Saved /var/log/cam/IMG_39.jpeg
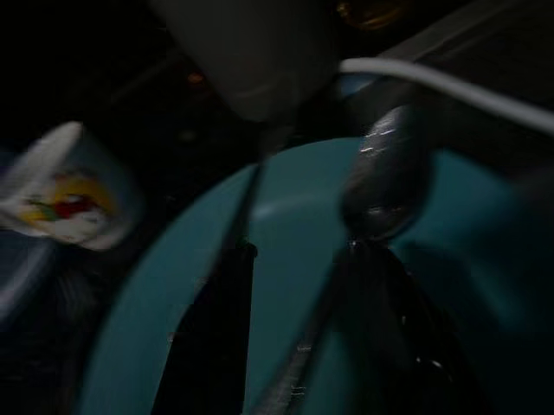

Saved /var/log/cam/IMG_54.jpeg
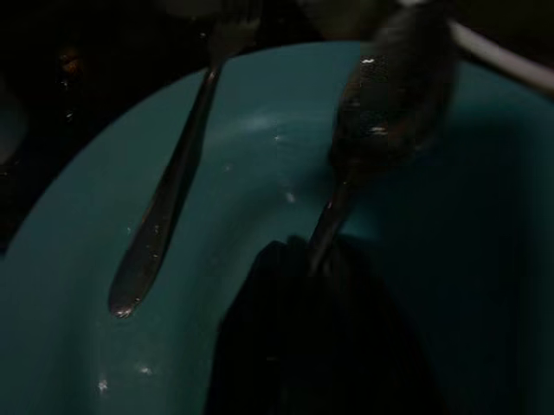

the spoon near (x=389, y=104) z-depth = 10.4 centimetres
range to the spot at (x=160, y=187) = 12.4 centimetres
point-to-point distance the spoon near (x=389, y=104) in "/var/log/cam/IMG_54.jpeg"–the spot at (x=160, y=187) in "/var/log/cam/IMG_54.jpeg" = 8.0 centimetres
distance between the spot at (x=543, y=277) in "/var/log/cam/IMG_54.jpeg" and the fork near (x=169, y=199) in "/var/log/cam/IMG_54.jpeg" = 11.3 centimetres
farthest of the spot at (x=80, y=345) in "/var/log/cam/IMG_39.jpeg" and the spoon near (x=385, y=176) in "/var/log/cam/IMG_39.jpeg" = the spot at (x=80, y=345) in "/var/log/cam/IMG_39.jpeg"
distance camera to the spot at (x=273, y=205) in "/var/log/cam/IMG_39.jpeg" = 20.8 centimetres
